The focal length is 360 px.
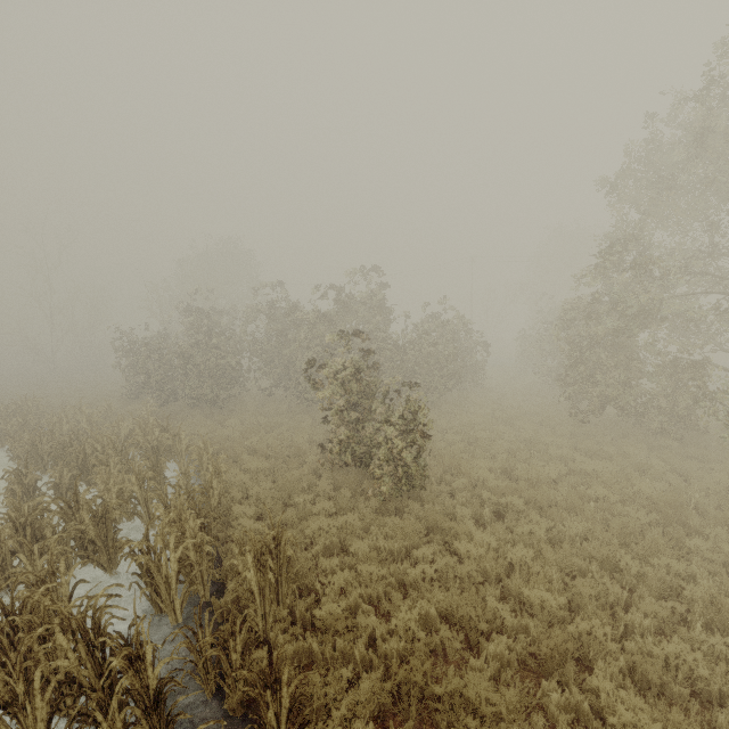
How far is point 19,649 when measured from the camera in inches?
173

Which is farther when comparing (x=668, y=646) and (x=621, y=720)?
(x=668, y=646)

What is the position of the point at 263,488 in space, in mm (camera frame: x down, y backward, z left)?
(3576, -10547, 2917)

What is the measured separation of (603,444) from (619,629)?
8.89 meters

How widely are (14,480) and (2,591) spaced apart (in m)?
4.14

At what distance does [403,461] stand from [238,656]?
5080mm

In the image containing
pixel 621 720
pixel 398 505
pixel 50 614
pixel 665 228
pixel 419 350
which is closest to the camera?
pixel 621 720

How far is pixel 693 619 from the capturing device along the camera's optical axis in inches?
222

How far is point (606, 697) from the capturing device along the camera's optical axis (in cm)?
435

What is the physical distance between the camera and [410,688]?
16.0 feet

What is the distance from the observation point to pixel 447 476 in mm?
10828

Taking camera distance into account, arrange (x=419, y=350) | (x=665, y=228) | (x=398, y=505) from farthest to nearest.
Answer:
(x=419, y=350), (x=665, y=228), (x=398, y=505)

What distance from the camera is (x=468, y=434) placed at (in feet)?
48.3

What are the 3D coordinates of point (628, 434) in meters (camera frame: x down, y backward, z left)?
(2.64, -13.72, -9.92)

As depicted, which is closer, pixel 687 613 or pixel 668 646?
pixel 668 646

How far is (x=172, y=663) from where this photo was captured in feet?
18.3

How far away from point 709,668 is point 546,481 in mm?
5458

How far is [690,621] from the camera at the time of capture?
223 inches

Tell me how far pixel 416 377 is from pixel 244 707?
1567 centimetres

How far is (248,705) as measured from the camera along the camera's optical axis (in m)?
4.85

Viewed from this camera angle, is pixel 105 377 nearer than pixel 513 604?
No
